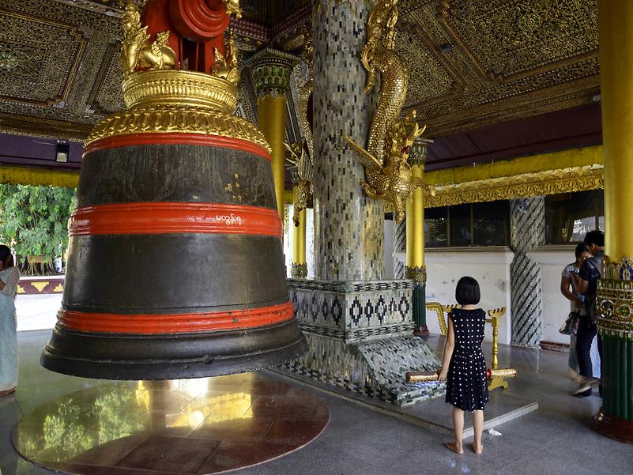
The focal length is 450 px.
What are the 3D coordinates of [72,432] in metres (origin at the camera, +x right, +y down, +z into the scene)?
(-1.45, 1.16, 2.63)

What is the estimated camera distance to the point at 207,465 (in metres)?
2.21

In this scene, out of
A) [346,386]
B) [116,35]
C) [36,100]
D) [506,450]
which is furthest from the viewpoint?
[36,100]

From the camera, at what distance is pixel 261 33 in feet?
22.1

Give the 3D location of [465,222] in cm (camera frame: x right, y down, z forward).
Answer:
(336, -34, 1022)

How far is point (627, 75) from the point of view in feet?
10.7

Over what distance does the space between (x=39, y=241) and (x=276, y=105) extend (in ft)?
49.4

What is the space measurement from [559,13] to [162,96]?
628 centimetres

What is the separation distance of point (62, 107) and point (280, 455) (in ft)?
26.5

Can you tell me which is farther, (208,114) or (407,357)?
(407,357)

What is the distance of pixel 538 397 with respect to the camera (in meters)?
4.31

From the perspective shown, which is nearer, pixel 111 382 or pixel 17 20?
pixel 111 382

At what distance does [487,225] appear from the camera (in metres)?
9.70

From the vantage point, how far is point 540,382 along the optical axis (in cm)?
501

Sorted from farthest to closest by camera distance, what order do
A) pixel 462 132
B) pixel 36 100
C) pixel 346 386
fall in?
pixel 462 132
pixel 36 100
pixel 346 386

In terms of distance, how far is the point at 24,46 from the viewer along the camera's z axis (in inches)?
250

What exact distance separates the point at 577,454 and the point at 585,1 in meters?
5.17

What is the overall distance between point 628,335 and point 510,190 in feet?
18.4

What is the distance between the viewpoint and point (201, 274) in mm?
931

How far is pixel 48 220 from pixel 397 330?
60.2 feet

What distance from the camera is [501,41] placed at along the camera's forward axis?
6327 millimetres

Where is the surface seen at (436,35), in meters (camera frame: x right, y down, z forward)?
(1.71, -2.88, 6.47)

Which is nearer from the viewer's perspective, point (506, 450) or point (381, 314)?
point (506, 450)
